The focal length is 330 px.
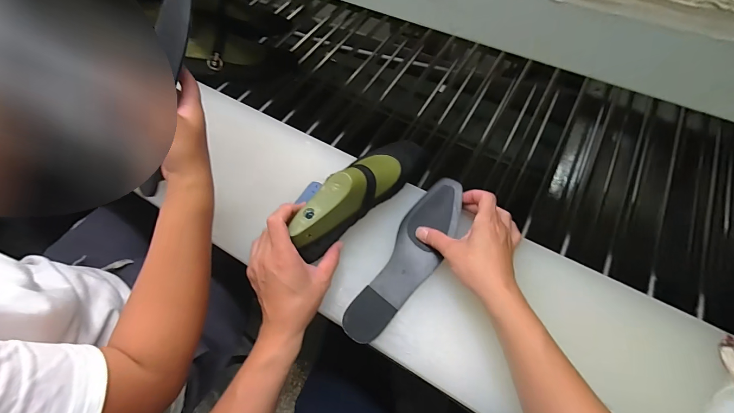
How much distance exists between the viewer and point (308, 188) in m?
0.517

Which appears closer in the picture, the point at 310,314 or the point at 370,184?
the point at 310,314

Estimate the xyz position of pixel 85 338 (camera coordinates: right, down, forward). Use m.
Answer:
(-0.343, 0.162, 0.406)

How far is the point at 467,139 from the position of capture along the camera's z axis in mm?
1049

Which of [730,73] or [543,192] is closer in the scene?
[730,73]

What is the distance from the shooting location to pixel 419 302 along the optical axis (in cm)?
44.8

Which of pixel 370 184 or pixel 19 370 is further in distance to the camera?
pixel 370 184

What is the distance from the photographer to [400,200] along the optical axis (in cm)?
51.8

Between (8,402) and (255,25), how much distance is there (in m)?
0.908

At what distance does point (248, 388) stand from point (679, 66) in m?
0.502

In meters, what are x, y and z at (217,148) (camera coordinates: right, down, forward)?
(-0.245, -0.094, 0.541)

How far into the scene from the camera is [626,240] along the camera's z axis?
2.548 feet

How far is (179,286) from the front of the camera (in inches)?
14.35

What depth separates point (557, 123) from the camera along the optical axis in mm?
987

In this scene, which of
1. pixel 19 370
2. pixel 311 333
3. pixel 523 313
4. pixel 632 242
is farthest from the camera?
pixel 311 333

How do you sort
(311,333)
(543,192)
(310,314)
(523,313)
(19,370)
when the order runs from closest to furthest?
1. (19,370)
2. (523,313)
3. (310,314)
4. (543,192)
5. (311,333)

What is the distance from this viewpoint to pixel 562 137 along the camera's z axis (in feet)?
3.214

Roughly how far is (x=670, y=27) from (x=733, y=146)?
1.852 ft

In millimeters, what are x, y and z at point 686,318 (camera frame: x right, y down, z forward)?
(399, 140, 420)

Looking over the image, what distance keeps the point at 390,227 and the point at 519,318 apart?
0.210 m

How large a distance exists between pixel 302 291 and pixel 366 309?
0.095 meters

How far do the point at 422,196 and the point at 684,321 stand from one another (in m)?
0.362

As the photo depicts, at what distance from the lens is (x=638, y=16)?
0.260 metres
